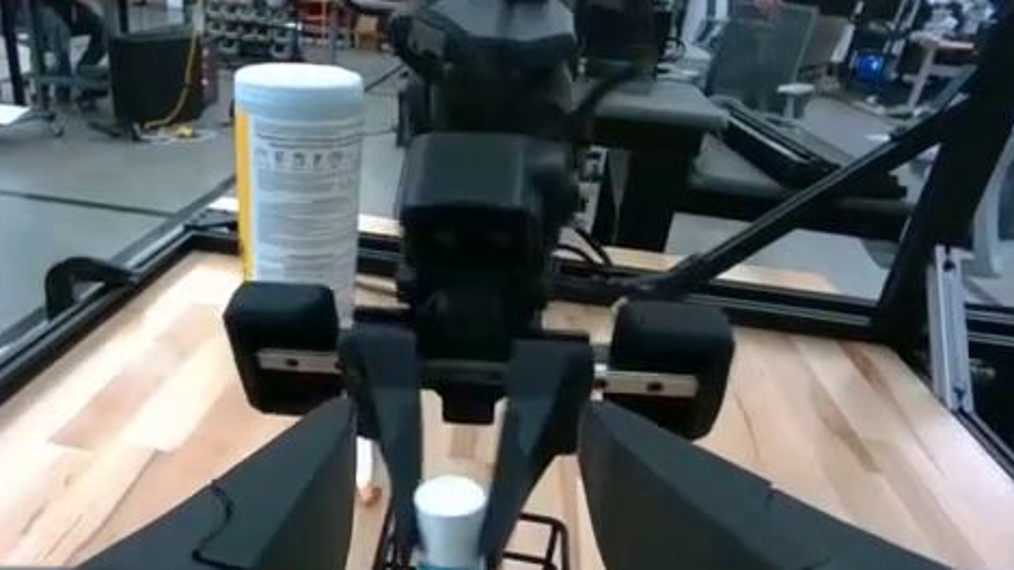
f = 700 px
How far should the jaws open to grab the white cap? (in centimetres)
1.9 centimetres
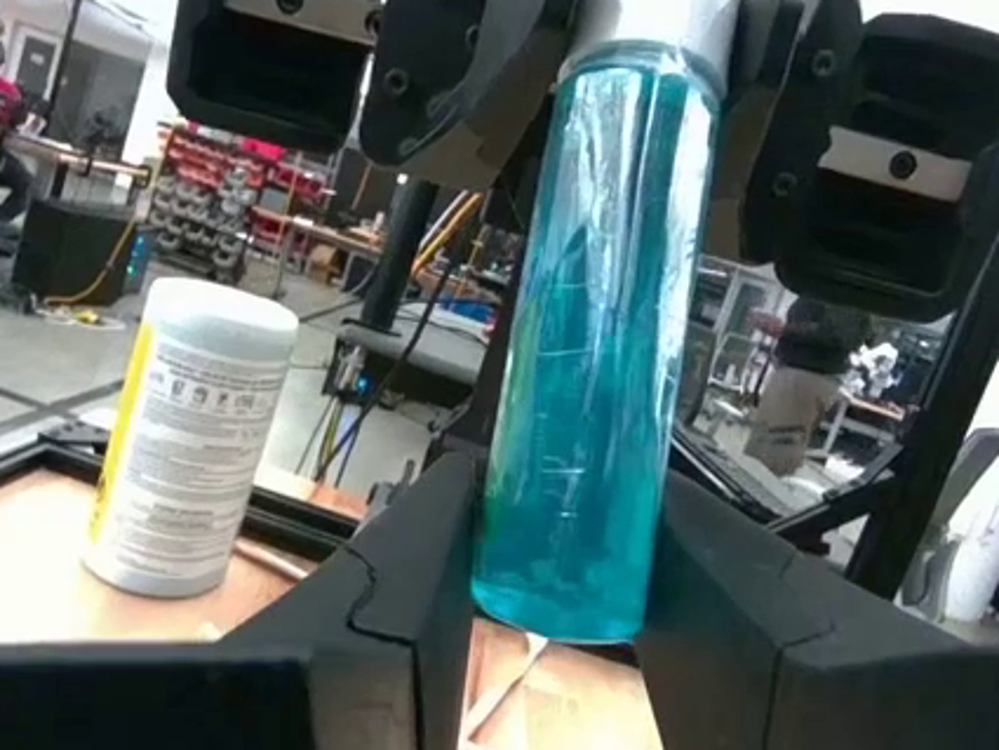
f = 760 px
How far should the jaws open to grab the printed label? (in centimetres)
9.7 centimetres
